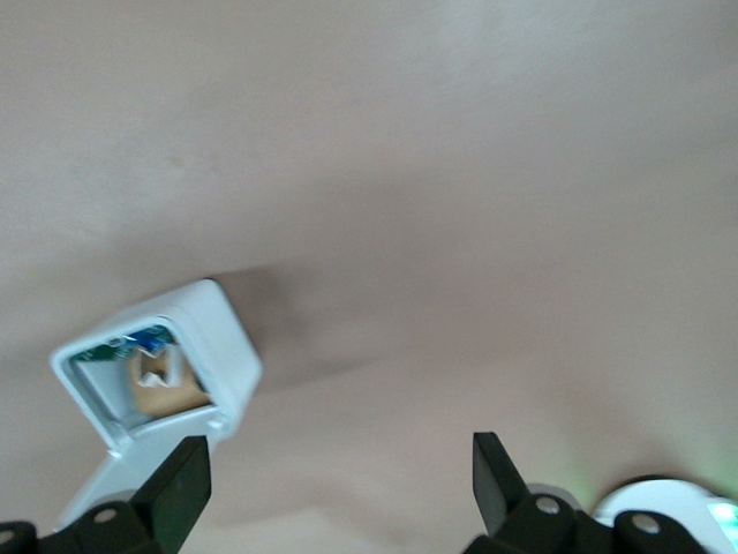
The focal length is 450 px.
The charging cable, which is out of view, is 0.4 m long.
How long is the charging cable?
0.4 m
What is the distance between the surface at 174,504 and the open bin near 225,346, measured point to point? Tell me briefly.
Around 37.4 cm.
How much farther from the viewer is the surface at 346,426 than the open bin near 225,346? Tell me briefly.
Looks like 11.2 cm.
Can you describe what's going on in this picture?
A camera looks over a broad, pale surface with black gripper parts poking in along the bottom edge. On the left is an open white container with some brown, white, blue and green items inside, and at the lower right there's a rounded white object with a greenish glow.
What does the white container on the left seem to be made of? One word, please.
Plastic
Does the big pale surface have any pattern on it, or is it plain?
It looks plain, with only soft shadows and patches of light across it.
